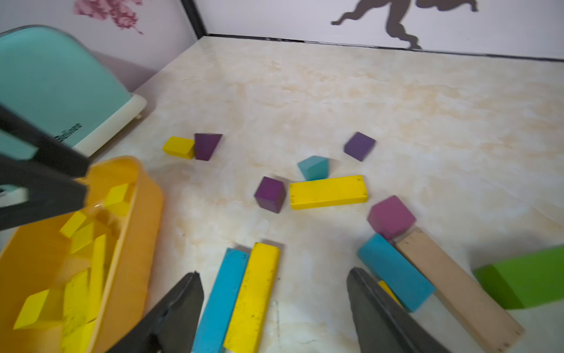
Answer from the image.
Suppose the frame were flipped horizontally; would the blue bar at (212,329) then be leftward of the short yellow block at (343,190)? Answer: no
Suppose the image is a map with north at the top. Is the short yellow block at (343,190) north of the blue bar? Answer: yes
Sweeping the gripper from the image's left edge toward its right edge, which object does it meet first, the short yellow block at (343,190) or the blue bar? Answer: the blue bar
